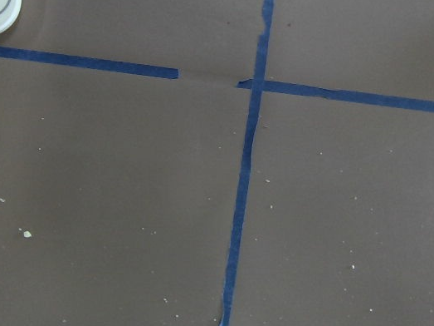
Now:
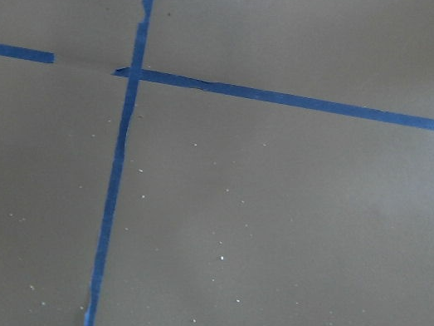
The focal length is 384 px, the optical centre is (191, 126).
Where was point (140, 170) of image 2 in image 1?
[267, 181]
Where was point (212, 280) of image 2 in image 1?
[344, 290]
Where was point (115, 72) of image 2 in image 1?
[238, 85]
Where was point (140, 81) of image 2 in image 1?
[263, 93]
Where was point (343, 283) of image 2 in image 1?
out of view
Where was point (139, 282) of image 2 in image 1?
[271, 293]
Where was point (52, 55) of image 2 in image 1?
[177, 71]
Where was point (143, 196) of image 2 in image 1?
[271, 206]
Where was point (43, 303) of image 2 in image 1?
[177, 316]
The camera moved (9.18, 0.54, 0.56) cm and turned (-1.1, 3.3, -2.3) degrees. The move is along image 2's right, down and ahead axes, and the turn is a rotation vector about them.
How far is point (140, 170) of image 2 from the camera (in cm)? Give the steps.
In image 1: (267, 181)
Lens distortion: small
Without the rotation = (267, 181) rotated by (1.1, -3.3, 2.3) degrees = (242, 176)
Disparity in x = 242 - 140 = 102 px
Pixels from centre = 242 - 191 = 51 px
Depth = (focal length · move right - pixels from centre · move ahead) / disparity = (384 · 9.18 - 51 · 0.56) / 102 = (3525.12 - 28.56) / 102 = 3496.56 / 102 = 34.3 cm
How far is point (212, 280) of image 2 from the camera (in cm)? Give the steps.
In image 1: (344, 290)
Lens distortion: small
Without the rotation = (344, 290) rotated by (1.1, -3.3, 2.3) degrees = (312, 284)
Disparity in x = 312 - 212 = 100 px
Pixels from centre = 312 - 191 = 121 px
Depth = (focal length · move right - pixels from centre · move ahead) / disparity = (384 · 9.18 - 121 · 0.56) / 100 = (3525.12 - 67.76) / 100 = 3457.36 / 100 = 34.6 cm
